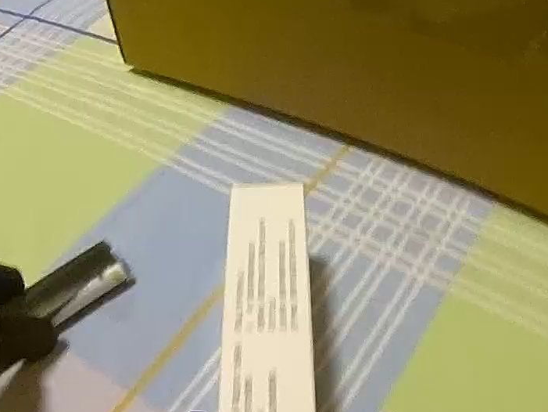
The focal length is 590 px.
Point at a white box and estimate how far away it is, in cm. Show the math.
Position in the image: (267, 370)
Edges: (219, 374), (315, 370)
Size in pixels = sqrt((315 - 219)^2 + (374 - 370)^2) = 96 px
Real size: about 2.3 cm
Depth = focal length * real size / size in pixels = 590 * 2.3 / 96 = 14.1 cm
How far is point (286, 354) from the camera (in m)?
0.142
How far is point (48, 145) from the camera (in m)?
0.284
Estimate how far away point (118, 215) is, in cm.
25.0
